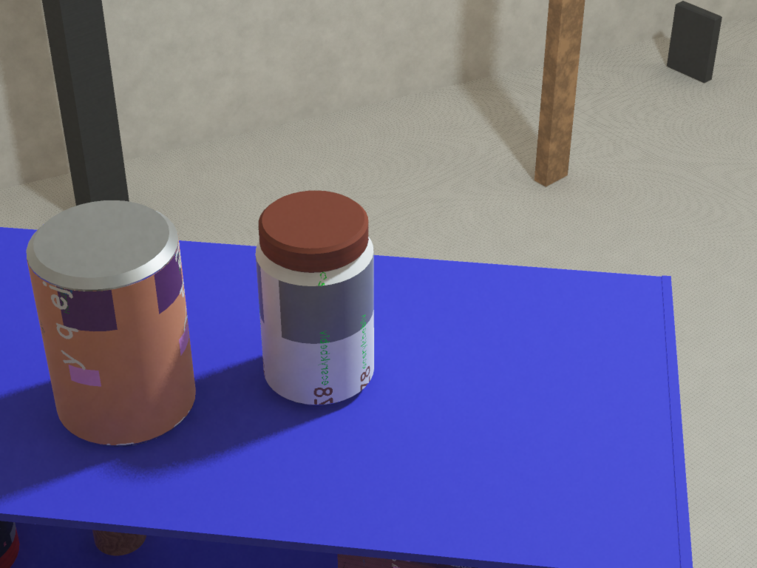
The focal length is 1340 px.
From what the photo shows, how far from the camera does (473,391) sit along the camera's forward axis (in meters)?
0.730

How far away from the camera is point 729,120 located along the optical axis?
146.72 inches

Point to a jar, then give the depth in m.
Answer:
(316, 296), 0.669 m

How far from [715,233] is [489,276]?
8.517 feet

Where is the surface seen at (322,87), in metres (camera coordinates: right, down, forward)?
(-0.155, -0.545, 3.705)

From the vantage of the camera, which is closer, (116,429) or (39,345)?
(116,429)

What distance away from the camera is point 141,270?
0.636m

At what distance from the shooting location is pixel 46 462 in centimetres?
68.7

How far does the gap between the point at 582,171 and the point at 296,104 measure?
2.654 ft

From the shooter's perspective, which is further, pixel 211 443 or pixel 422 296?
pixel 422 296

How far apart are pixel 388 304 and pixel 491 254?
2.446 metres

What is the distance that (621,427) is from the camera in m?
0.707

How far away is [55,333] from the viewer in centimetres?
65.5

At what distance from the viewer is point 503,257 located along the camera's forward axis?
321.4 centimetres

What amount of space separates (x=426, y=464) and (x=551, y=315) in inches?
5.70

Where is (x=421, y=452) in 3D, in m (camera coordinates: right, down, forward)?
(0.022, 0.088, 0.692)

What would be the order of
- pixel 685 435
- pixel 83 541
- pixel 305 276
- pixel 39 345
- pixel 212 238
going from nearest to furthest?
1. pixel 305 276
2. pixel 39 345
3. pixel 83 541
4. pixel 685 435
5. pixel 212 238

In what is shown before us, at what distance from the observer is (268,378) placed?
722mm
